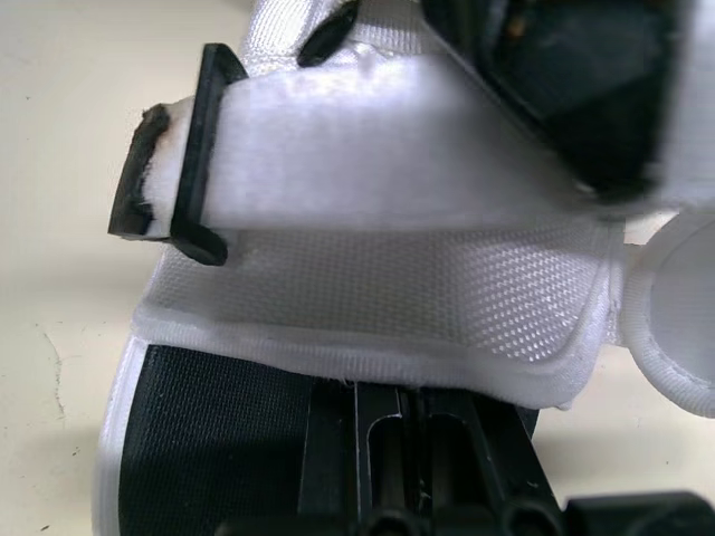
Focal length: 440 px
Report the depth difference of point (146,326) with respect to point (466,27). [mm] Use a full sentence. Behind point (466,27), at a greater camera distance, sits point (146,326), by 27 mm.
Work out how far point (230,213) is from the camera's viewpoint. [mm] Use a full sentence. The distance between the lens and point (230,213) is 62 mm.
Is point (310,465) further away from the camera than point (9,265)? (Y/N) N
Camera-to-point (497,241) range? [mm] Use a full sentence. From the viewpoint of this photo, point (497,241) is 73 mm away.
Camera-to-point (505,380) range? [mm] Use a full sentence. In this image, the depth of point (505,380) is roughly 68 mm.
